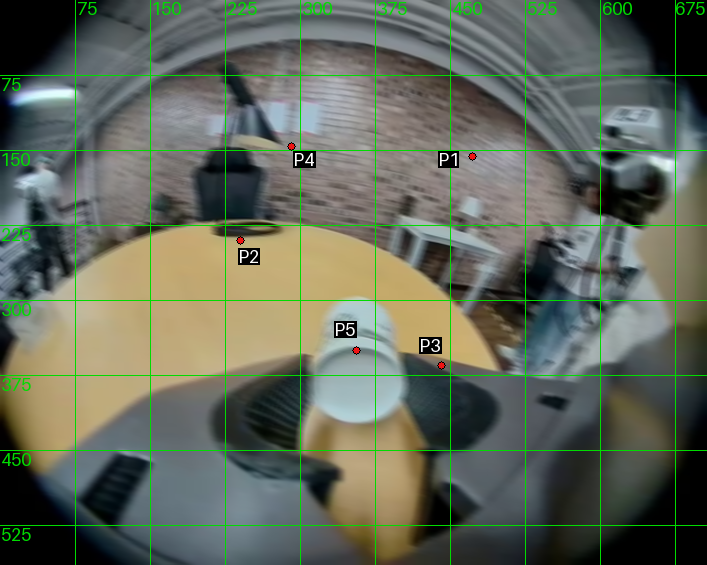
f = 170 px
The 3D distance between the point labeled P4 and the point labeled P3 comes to 173 centimeters.
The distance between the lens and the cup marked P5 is 6 centimeters.
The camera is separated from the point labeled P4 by 117 centimeters.
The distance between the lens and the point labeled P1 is 123 centimeters.
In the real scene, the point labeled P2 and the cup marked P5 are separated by 49 centimeters, point to point.
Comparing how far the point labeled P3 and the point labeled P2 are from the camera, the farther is the point labeled P2.
